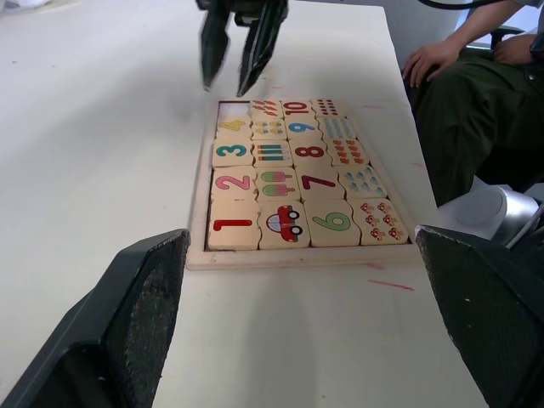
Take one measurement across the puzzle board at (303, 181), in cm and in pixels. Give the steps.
Real span ≈ 13.0 cm
Edges: (196, 185), (389, 179)
Apparent span = sqrt((389 - 196)^2 + (185 - 179)^2) = 193 px
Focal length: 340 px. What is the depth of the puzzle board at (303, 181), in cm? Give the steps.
Depth = focal length * real span / apparent span = 340 * 13.0 / 193 = 22.9 cm
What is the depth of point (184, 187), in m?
0.218
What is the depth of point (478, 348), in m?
0.073
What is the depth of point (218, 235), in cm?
18.0
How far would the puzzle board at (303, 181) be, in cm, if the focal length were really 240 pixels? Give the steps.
Depth = focal length * real span / apparent span = 240 * 13.0 / 193 = 16.2 cm
